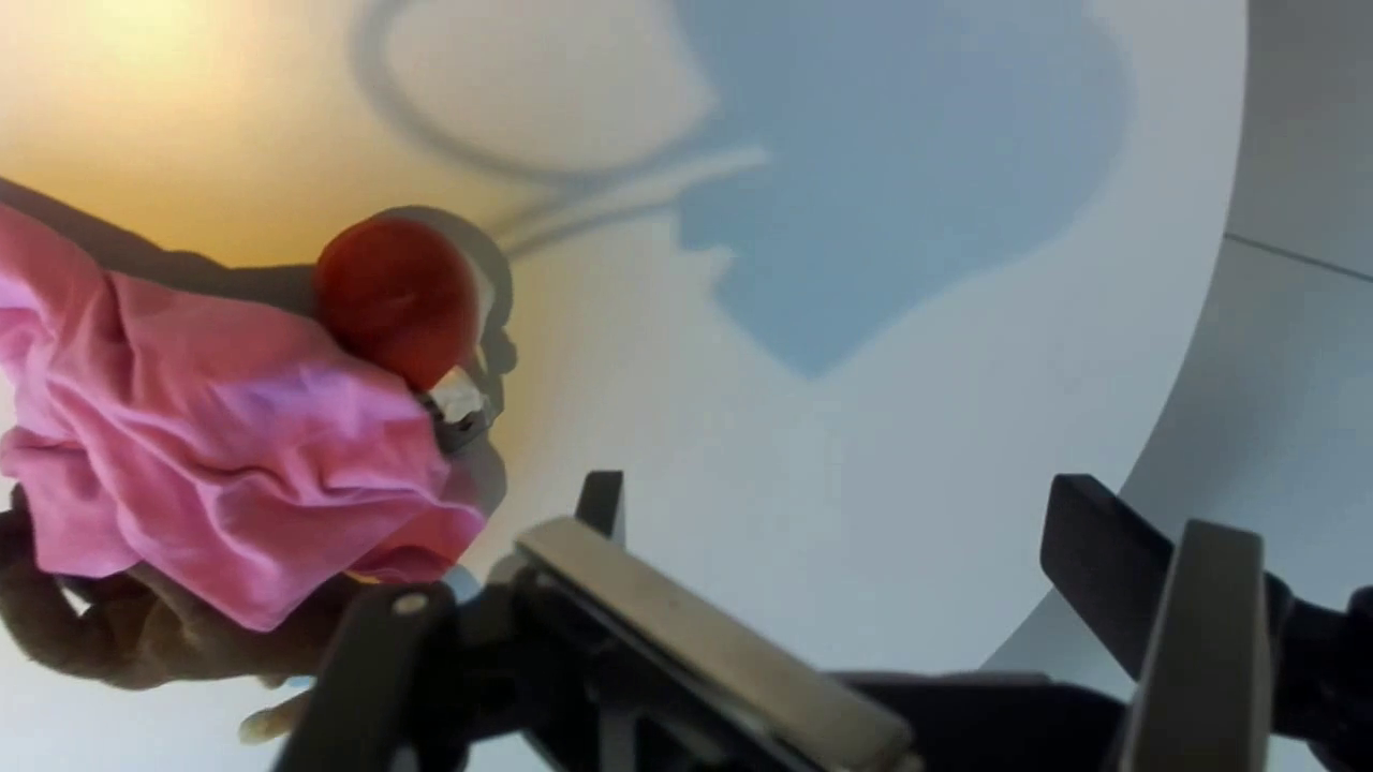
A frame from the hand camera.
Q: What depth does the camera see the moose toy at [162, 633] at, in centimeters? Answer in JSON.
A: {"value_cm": 39.1}
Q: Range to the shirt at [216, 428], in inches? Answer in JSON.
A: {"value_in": 13.6}
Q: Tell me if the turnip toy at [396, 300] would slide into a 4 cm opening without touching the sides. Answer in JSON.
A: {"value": false}
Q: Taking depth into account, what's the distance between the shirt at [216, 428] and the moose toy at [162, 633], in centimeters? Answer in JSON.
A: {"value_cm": 12.5}
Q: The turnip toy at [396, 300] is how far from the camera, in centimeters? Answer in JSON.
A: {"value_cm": 34.2}
